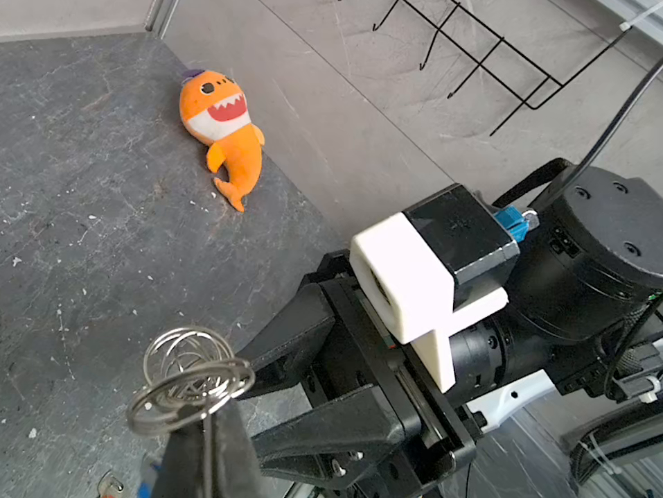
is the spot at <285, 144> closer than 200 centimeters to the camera Yep
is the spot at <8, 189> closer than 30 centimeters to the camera Nope
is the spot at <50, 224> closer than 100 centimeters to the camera Yep
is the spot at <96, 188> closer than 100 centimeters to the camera Yep
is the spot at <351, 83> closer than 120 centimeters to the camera Yep
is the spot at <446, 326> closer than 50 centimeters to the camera Yep
